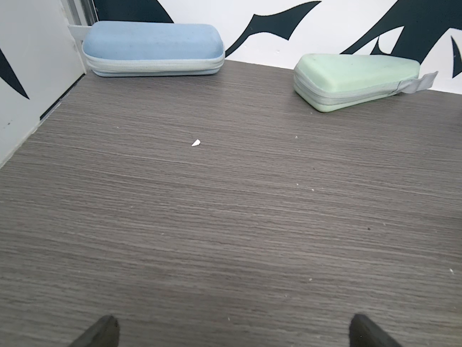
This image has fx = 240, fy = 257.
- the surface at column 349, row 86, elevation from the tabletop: 3.6 centimeters
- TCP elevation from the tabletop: 6.0 centimeters
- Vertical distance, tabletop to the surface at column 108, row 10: 4.3 centimeters
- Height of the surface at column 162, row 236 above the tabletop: 0.0 centimeters
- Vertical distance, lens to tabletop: 16.5 centimeters
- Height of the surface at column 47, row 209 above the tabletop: 0.0 centimeters
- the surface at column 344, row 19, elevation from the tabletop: 6.9 centimeters
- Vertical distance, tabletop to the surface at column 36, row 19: 5.0 centimeters
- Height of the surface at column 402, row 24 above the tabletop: 7.3 centimeters
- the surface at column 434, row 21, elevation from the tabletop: 8.1 centimeters
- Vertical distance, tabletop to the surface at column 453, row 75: 1.8 centimeters
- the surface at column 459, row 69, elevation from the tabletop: 2.7 centimeters
